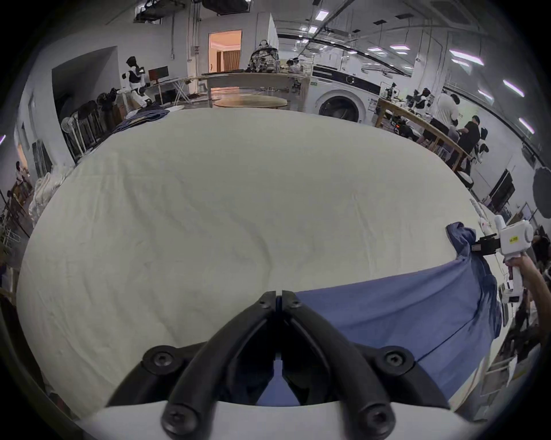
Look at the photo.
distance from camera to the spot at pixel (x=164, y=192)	247 mm
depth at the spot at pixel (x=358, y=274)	193 mm
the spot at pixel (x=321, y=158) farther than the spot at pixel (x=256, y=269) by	183 mm
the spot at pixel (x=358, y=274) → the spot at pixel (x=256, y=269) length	134 mm
